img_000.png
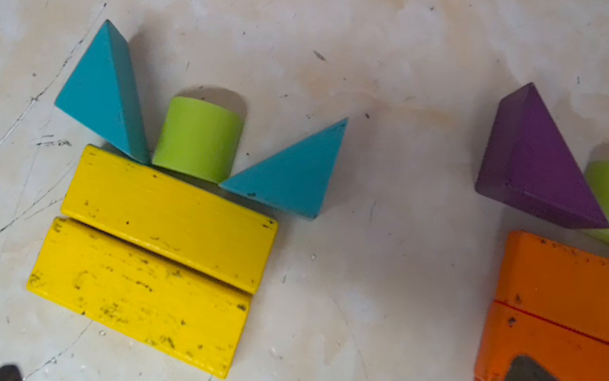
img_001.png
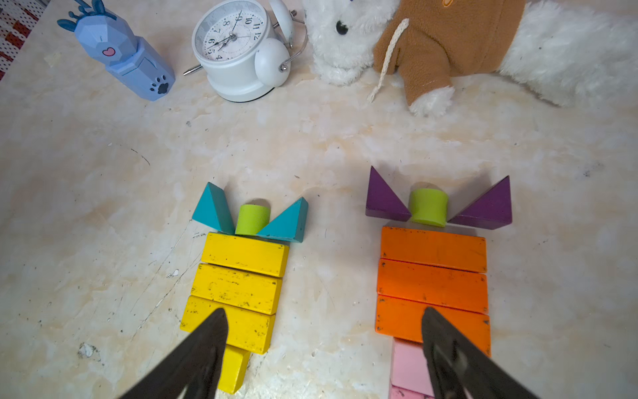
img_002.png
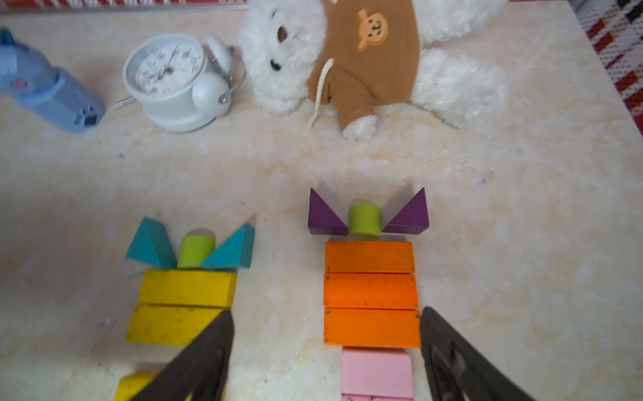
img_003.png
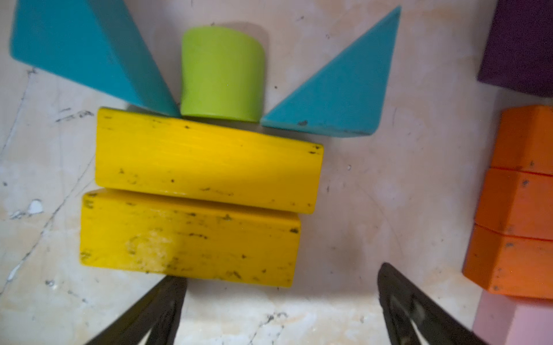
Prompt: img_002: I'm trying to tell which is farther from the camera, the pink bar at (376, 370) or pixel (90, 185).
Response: pixel (90, 185)

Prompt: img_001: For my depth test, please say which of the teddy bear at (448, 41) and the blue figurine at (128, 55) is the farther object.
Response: blue figurine

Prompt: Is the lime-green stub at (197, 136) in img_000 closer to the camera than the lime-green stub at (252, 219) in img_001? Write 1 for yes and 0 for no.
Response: 1

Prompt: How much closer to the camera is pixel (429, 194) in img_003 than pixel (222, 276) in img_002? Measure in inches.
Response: 4.8

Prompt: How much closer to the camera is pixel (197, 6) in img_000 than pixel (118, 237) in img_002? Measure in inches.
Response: 1.4

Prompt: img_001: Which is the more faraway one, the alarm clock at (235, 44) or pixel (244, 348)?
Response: alarm clock at (235, 44)

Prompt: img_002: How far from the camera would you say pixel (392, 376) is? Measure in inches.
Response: 7.5

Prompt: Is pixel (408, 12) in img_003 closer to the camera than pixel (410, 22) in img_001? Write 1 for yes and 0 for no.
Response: 1

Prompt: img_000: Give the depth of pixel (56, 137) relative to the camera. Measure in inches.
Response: 8.4

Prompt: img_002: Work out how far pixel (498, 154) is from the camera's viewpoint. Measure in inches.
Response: 10.9

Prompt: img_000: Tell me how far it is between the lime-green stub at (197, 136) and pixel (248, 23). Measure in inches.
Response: 2.4

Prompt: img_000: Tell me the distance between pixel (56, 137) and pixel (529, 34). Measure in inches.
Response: 8.9

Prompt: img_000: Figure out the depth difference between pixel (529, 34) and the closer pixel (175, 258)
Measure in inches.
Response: 1.3

